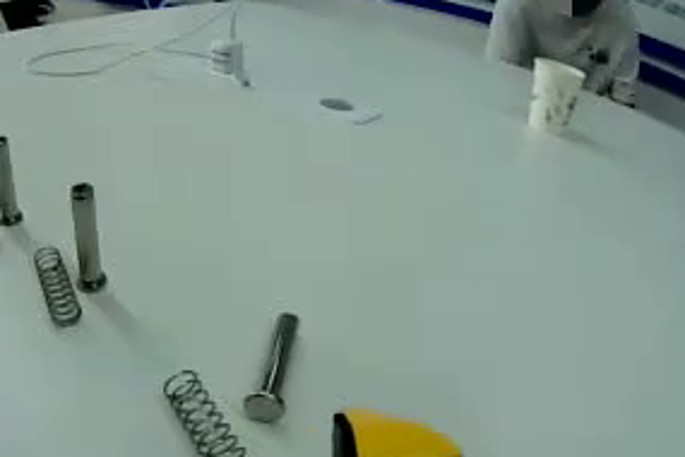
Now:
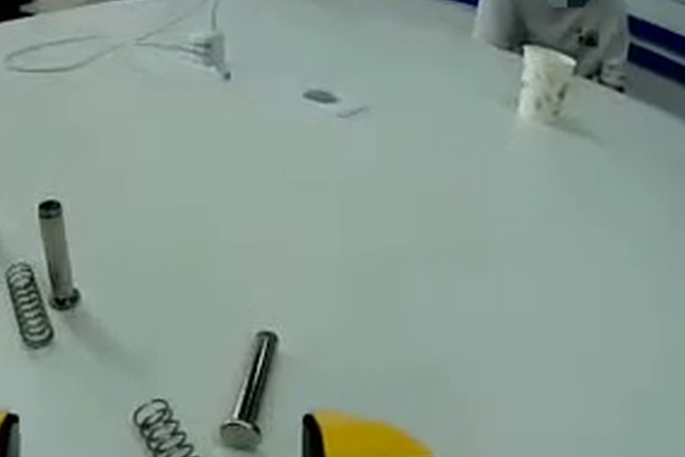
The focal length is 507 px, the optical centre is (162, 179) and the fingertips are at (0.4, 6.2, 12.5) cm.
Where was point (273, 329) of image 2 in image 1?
[295, 312]
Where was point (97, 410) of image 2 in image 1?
[124, 384]
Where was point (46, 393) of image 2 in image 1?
[74, 368]
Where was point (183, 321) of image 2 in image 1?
[207, 304]
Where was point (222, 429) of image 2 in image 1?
[246, 401]
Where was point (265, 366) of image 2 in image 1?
[286, 347]
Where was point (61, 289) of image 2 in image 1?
[89, 272]
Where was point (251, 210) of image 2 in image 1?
[270, 206]
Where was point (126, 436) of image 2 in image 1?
[155, 406]
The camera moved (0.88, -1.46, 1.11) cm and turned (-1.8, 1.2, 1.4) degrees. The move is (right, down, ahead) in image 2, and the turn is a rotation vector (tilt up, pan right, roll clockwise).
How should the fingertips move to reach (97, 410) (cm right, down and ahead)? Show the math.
Same point in image 1: (124, 384)
Lens distortion: too large to triangulate
Depth ≈ 19.9 cm
Right of the camera ≈ -2.8 cm
Down from the camera ≈ 9.8 cm
From the fingertips = (right, down, depth) - fingertips = (-2.8, 9.8, 19.9) - (0.4, 6.2, 12.5) = (-3.2, 3.6, 7.4) cm
Would closing now pinch that exact spot? no
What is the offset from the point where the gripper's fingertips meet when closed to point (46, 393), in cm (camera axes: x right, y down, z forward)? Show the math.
Same point in image 1: (74, 368)
Lens distortion: too large to triangulate
Depth ≈ 20.6 cm
Right of the camera ≈ -5.1 cm
Down from the camera ≈ 9.4 cm
From the fingertips = (right, down, depth) - fingertips = (-5.1, 9.4, 20.6) - (0.4, 6.2, 12.5) = (-5.5, 3.2, 8.1) cm
Would closing now pinch that exact spot? no
